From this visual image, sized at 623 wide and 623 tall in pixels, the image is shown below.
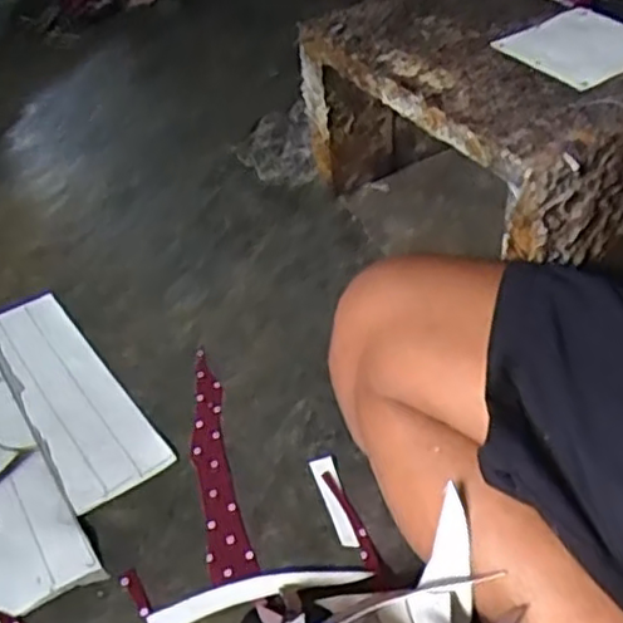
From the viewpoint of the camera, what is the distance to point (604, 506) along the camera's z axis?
381 millimetres

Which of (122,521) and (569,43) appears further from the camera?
(569,43)

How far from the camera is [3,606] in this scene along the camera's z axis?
52.0 cm

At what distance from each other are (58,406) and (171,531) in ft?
0.517

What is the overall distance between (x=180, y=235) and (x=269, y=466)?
0.315 metres

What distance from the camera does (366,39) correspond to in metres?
0.681

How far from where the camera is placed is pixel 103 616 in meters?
0.508

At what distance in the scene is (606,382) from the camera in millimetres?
411

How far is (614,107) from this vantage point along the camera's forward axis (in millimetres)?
573

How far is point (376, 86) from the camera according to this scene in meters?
0.645

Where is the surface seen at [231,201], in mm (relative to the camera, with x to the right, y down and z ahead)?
(-81, -112, 823)

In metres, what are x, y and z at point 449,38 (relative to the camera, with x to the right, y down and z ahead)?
(0.115, -0.228, 0.676)

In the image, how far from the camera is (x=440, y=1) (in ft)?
2.406

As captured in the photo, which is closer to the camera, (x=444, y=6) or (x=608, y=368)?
(x=608, y=368)

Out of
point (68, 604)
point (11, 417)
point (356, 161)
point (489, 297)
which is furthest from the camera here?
point (356, 161)

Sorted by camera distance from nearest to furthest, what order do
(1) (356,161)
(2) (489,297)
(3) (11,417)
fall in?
(2) (489,297), (3) (11,417), (1) (356,161)

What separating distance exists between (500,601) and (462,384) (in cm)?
11.1

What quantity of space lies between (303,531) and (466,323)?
0.186 meters

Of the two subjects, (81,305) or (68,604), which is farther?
(81,305)

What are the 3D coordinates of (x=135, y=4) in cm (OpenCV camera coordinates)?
(-28.5, -49.5, 130.2)

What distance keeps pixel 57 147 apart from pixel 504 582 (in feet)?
2.523

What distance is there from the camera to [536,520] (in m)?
0.407

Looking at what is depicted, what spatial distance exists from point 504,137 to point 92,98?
65.8 cm
